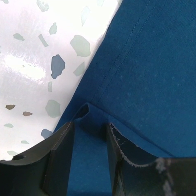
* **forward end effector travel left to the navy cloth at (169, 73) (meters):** 0.043
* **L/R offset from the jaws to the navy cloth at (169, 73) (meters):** 0.079 to the right
